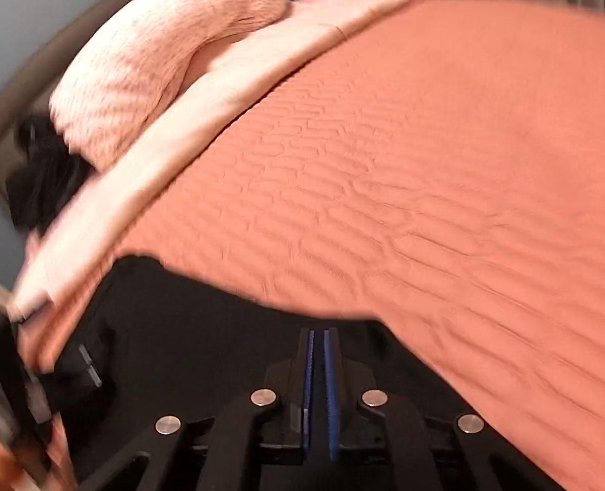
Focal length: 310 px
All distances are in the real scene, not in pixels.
pixel (74,150) distance from pixel (66,256):
33.0cm.
pixel (66,256) depth:
41.1cm.
pixel (74,150) depth from viewpoint:
57.4cm.
farther target (pixel (173,206), pixel (62,156)):
Pixel (62,156).
Euclidean distance pixel (173,206) to pixel (62,156):
64.6cm.
pixel (462,215)-pixel (212,185) closer to camera:
Pixel (462,215).
camera range to pixel (167,361):
21.4cm.
range pixel (462,215) to pixel (167,361):
24.6cm.
